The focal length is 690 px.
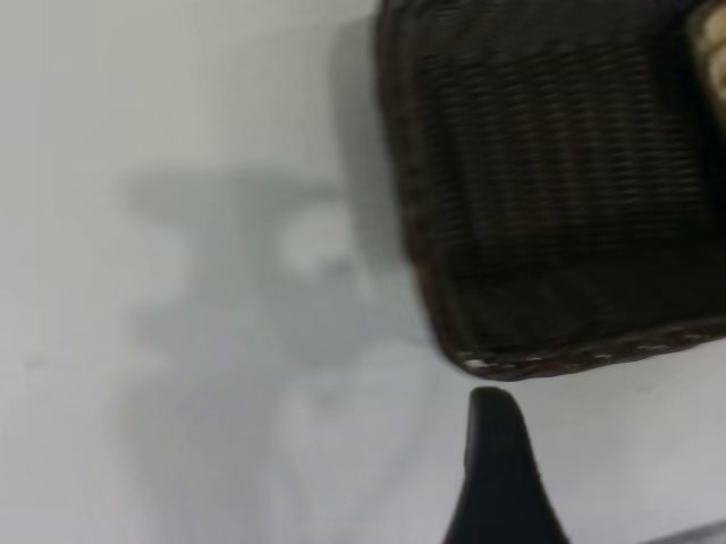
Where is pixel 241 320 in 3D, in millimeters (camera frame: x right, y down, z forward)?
(-78, 24, 420)

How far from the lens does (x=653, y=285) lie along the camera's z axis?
39.5cm

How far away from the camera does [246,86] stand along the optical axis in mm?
412

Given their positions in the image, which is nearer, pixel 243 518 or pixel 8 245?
pixel 8 245

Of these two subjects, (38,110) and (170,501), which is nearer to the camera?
(38,110)

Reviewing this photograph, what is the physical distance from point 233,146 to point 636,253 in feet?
0.838

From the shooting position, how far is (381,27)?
1.024 ft

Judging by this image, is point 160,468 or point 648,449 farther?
point 648,449

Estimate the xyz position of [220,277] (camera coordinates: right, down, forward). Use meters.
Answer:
(-0.090, -0.002, 0.416)

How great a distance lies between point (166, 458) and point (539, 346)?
0.230m

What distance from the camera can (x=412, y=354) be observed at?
0.439 metres

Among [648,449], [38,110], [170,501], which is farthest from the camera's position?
[648,449]

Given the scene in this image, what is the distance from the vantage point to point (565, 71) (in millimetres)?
426

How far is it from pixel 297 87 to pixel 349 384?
7.26 inches

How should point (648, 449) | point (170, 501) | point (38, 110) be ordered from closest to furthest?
point (38, 110), point (170, 501), point (648, 449)

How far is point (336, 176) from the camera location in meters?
0.425

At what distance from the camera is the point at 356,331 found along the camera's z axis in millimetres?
433

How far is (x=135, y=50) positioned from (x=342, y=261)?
16.9 cm

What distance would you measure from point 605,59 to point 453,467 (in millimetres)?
272

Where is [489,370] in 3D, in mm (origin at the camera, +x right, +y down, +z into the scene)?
(58, 44, 341)

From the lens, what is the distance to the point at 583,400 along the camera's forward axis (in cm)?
46.1

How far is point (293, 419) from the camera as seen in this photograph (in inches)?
16.89
